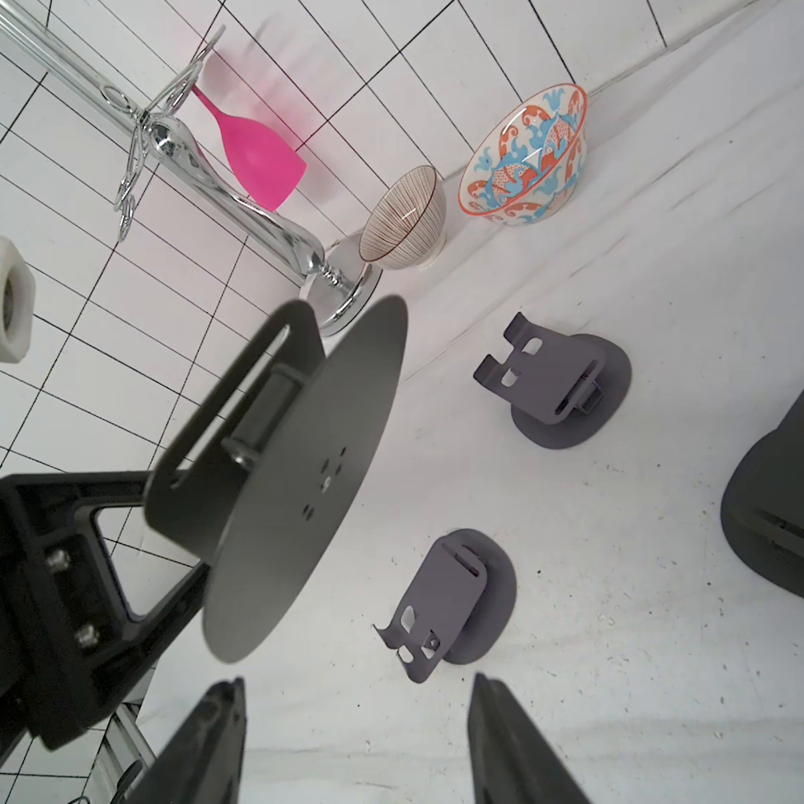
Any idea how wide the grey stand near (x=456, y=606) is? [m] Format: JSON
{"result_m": 0.068}
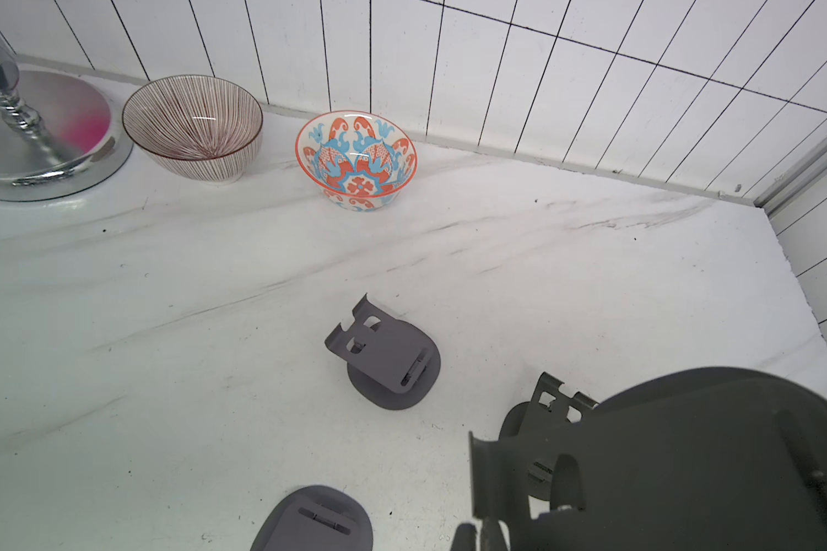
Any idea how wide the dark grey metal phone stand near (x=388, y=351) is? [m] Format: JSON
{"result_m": 0.090}
